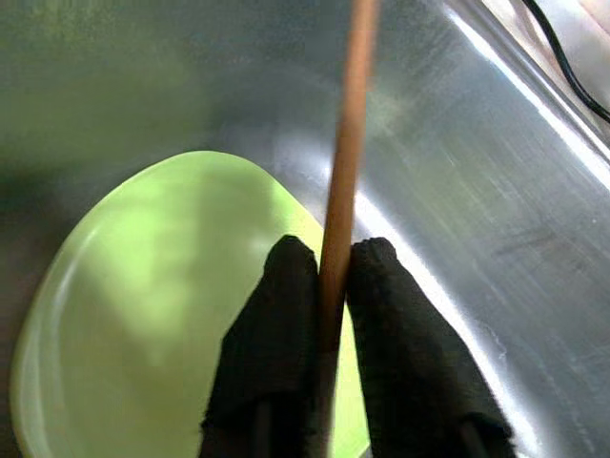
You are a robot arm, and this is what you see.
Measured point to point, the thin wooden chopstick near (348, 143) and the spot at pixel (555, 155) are 9.3 inches apart.
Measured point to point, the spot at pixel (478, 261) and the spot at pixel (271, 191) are 7.3 inches apart.
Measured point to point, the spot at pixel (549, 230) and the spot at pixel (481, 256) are 2.1 inches apart.
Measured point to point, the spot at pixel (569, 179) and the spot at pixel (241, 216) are 9.1 inches apart.
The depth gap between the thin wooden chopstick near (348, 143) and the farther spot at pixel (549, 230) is 7.4 inches.
